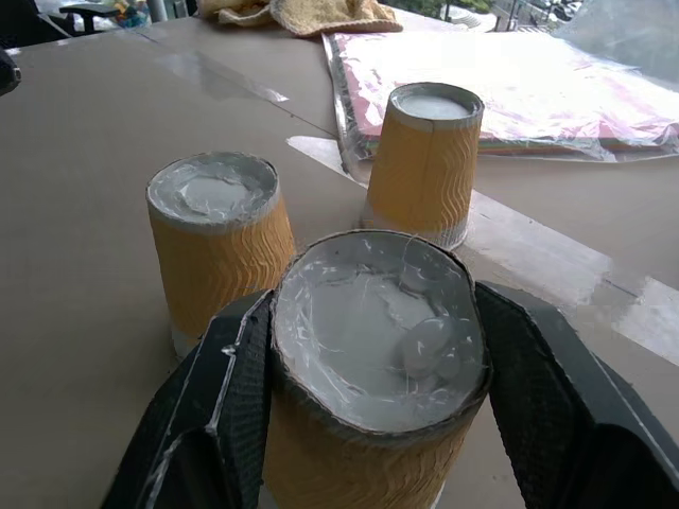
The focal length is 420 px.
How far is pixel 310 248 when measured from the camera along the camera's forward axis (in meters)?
0.113

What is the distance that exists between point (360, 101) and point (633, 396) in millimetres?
360

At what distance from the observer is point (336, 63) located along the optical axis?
472 mm

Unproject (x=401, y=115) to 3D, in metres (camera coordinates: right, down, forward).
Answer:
(0.036, -0.073, 0.219)

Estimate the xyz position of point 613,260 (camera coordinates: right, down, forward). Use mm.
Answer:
(179, 4, 265)

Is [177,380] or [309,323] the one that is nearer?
[177,380]

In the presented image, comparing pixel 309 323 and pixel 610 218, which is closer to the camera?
pixel 309 323

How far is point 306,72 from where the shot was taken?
0.473 meters

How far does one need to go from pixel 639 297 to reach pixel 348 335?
0.750 ft

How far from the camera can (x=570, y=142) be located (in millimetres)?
363

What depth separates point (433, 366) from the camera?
0.292 feet

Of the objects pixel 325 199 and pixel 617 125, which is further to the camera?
pixel 617 125

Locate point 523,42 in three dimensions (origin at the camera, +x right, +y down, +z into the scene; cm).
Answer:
(25.4, -28.2, 55.5)

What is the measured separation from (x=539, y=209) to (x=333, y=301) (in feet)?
0.830

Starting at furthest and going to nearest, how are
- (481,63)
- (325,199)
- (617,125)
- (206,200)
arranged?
(481,63)
(617,125)
(325,199)
(206,200)

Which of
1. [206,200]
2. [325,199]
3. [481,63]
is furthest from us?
[481,63]

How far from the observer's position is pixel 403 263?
0.109m

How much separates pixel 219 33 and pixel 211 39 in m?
0.028

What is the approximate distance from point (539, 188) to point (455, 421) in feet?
0.953

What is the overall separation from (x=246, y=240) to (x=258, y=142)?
218mm

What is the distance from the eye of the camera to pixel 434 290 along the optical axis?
104 millimetres

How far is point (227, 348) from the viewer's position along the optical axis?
0.073m

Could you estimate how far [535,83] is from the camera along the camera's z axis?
1.496 ft
